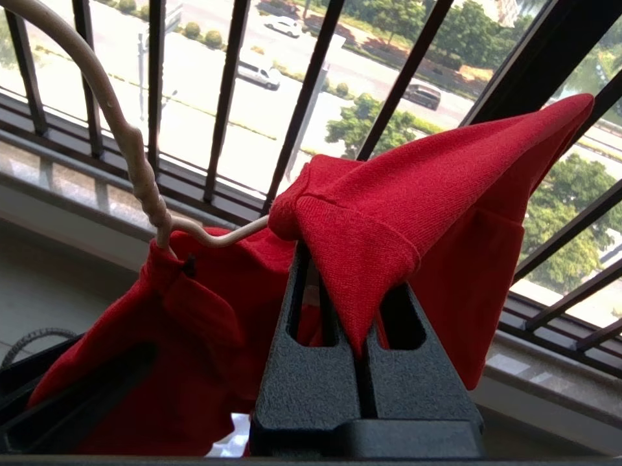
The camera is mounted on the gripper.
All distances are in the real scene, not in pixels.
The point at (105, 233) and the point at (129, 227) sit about 10.2 cm from each other.
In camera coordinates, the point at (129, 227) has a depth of 95.0 cm.
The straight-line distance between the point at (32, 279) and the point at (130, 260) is 24.9 cm.
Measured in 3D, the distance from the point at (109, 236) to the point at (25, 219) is 25.6 cm.
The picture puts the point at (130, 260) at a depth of 106.0 cm.
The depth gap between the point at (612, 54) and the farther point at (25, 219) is 54.3 cm.
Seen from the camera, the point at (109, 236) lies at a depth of 100.9 cm.
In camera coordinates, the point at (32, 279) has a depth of 104.2 cm.
